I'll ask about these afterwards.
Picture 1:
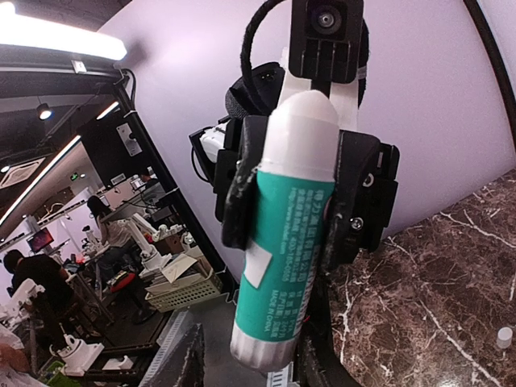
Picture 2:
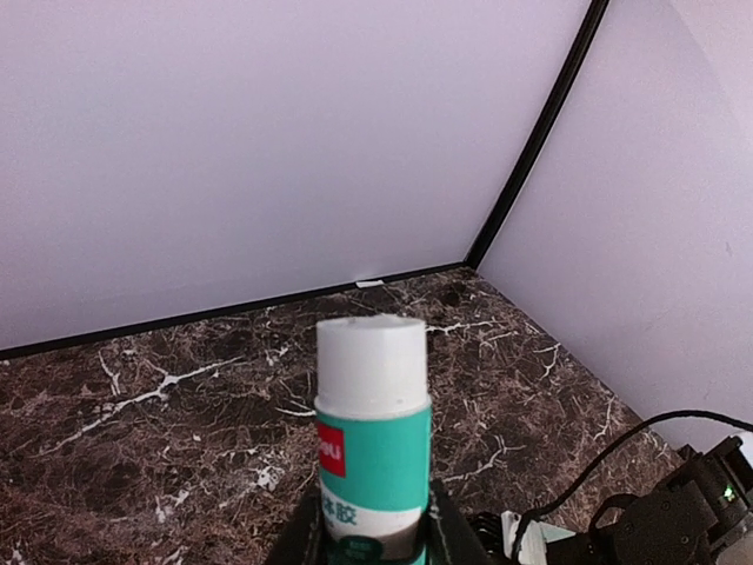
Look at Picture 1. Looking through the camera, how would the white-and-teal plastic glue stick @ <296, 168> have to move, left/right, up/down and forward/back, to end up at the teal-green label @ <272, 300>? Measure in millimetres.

Left: 5 mm, down: 38 mm, forward: 6 mm

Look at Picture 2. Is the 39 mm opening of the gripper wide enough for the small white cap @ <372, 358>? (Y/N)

Y

